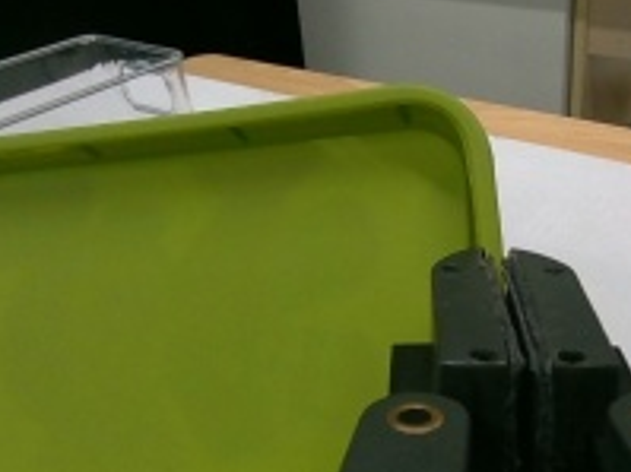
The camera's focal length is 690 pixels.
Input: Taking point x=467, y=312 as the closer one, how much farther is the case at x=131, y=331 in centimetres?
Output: Around 4 cm, I think.
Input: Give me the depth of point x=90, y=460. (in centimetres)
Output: 11 cm, roughly.
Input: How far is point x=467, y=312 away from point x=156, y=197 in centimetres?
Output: Best guess: 7 cm.
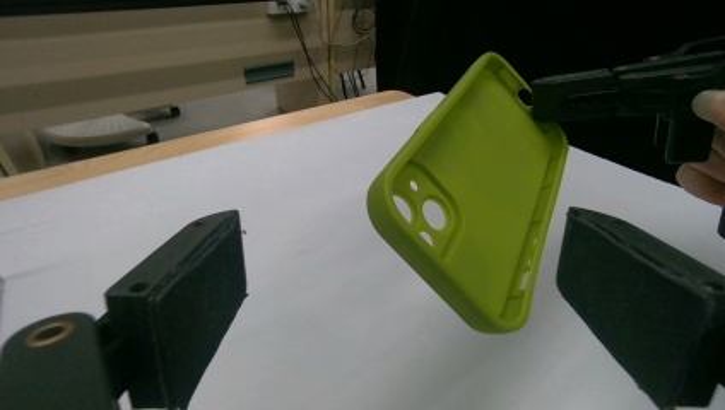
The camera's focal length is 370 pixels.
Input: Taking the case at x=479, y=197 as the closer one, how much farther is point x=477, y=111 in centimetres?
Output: Around 3 cm, I think.
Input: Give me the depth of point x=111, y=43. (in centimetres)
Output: 115 cm, roughly.
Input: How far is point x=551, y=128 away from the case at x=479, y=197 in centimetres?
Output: Best guess: 10 cm.
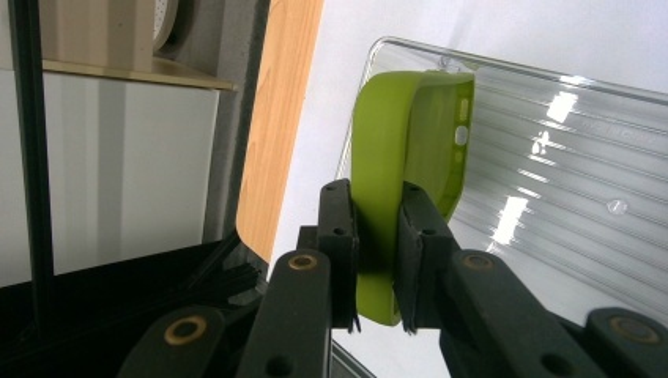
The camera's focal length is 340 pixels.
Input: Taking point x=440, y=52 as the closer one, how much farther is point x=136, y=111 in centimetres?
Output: Around 92 cm, I think.
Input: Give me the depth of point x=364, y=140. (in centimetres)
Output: 9 cm, roughly.
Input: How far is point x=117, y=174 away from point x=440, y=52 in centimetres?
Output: Best guess: 126 cm.
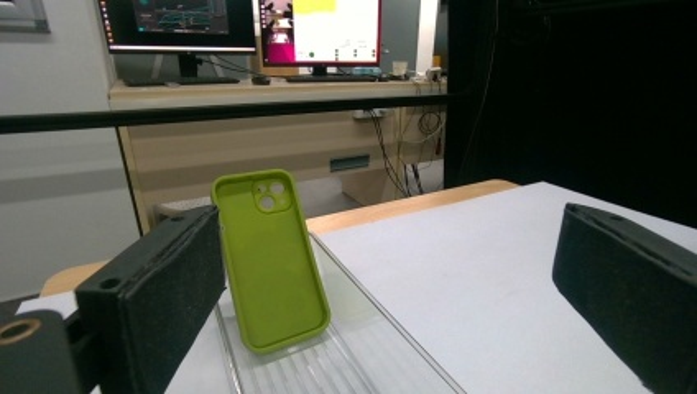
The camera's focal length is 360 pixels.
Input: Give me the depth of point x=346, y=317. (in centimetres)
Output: 34 cm, roughly.
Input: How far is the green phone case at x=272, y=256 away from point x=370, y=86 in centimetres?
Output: Best guess: 138 cm.
